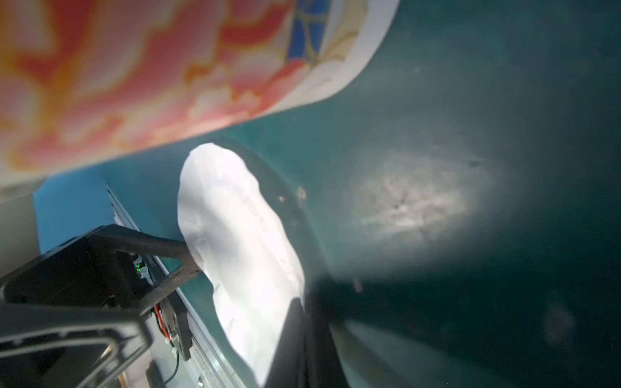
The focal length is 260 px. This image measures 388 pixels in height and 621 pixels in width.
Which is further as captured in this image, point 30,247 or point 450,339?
point 30,247

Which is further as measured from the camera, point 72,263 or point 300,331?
point 72,263

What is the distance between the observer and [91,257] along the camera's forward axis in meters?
0.169

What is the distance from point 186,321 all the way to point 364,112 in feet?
0.866

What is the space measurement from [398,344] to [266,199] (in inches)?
2.42

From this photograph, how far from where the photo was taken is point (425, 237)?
0.065 metres

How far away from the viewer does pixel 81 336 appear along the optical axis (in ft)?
0.381

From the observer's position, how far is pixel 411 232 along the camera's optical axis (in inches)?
2.64

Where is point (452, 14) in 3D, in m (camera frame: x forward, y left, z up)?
(0.048, -0.027, 0.032)

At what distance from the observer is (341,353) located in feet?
0.330

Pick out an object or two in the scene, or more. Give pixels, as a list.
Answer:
- milk tea cup (130, 50)

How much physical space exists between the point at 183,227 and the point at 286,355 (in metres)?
0.123

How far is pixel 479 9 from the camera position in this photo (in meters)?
0.045

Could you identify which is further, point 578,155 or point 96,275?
point 96,275

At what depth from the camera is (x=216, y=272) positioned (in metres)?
0.148

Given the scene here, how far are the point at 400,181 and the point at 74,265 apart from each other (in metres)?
0.202

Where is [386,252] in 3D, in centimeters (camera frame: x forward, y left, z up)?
(7.4, -2.1, -1.5)

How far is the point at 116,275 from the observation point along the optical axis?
0.169 m
